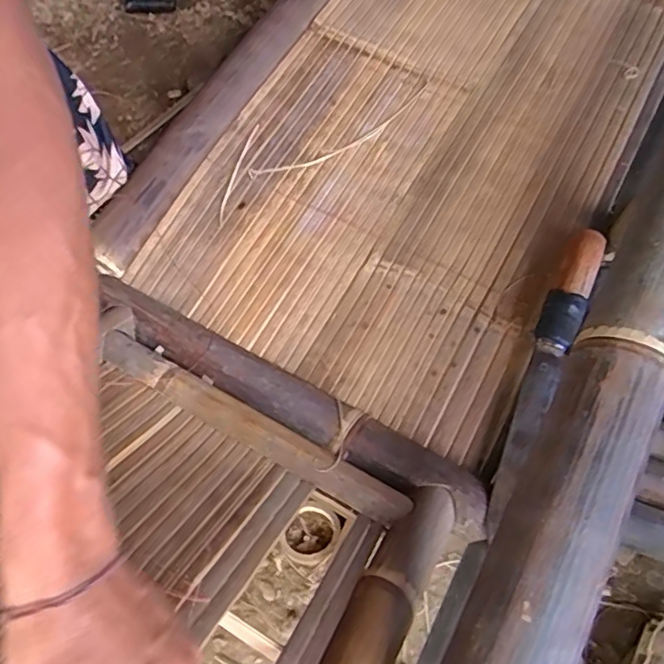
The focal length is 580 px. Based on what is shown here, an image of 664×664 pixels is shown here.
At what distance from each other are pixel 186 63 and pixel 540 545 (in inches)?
45.27

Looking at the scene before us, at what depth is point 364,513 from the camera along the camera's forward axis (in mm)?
494

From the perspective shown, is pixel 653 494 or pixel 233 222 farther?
pixel 653 494

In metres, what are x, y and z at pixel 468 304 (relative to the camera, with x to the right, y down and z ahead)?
(0.142, -0.028, 0.596)

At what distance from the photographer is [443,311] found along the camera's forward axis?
0.59 m

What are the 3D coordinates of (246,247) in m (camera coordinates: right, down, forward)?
(-0.095, -0.094, 0.641)

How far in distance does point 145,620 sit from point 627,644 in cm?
71.9

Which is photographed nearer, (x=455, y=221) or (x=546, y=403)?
(x=546, y=403)

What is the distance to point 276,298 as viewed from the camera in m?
0.62

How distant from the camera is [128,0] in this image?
49.23 inches

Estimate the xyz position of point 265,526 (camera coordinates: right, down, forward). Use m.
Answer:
(-0.055, 0.161, 0.476)

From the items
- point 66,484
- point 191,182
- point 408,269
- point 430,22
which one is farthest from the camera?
point 430,22

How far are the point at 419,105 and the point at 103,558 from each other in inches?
24.23

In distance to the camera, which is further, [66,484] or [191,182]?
[191,182]

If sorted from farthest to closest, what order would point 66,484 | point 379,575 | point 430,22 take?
point 430,22 → point 379,575 → point 66,484

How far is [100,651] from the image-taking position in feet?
0.78

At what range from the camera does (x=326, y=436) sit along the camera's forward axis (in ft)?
1.75

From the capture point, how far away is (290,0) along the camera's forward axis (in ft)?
2.52

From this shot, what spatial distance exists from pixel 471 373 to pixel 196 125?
0.43 meters

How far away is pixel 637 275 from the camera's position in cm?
43.0

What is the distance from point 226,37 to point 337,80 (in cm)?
63.5

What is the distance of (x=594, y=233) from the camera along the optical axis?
590mm

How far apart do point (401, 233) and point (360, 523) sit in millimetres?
314
